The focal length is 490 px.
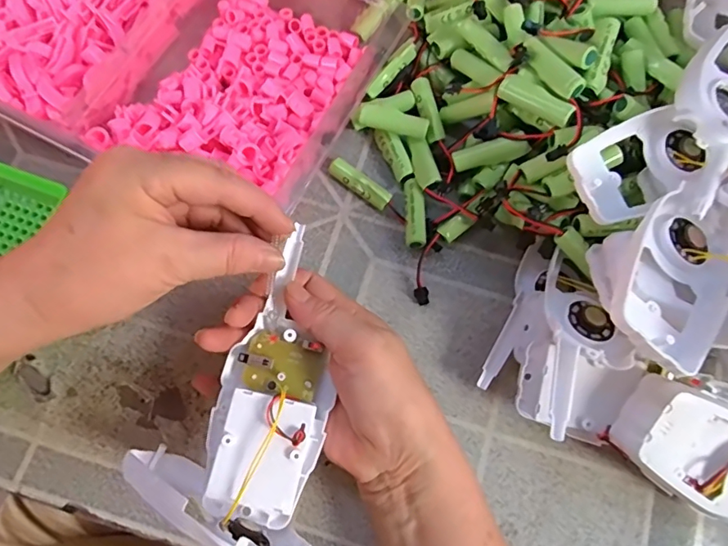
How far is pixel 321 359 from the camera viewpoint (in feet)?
0.956

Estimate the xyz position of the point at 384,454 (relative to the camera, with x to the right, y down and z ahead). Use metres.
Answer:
(0.011, 0.098, 0.267)

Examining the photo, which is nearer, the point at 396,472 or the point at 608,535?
the point at 396,472

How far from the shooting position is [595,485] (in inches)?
12.48

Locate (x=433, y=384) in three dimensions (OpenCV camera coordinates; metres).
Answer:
(0.047, 0.075, 0.334)

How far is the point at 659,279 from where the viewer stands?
274 millimetres

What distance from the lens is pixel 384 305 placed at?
1.140 feet

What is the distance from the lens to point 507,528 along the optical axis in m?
0.309

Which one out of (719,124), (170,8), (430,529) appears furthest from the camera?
(170,8)

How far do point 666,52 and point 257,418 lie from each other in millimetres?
381

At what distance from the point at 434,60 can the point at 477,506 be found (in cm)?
31.0

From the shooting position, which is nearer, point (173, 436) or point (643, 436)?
point (643, 436)

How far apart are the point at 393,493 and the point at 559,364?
0.114 m

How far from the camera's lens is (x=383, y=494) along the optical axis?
273 mm

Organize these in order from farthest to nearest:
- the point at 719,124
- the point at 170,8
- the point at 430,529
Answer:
1. the point at 170,8
2. the point at 719,124
3. the point at 430,529

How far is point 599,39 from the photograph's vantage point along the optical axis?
329mm

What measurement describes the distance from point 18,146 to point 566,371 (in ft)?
1.350

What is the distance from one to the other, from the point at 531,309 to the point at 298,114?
0.213 meters

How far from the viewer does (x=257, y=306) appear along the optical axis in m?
0.287

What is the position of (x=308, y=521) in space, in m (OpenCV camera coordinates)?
(-0.034, 0.155, 0.308)

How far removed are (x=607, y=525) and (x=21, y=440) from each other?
1.237ft

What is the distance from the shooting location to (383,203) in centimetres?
35.7

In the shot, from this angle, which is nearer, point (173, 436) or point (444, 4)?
point (173, 436)
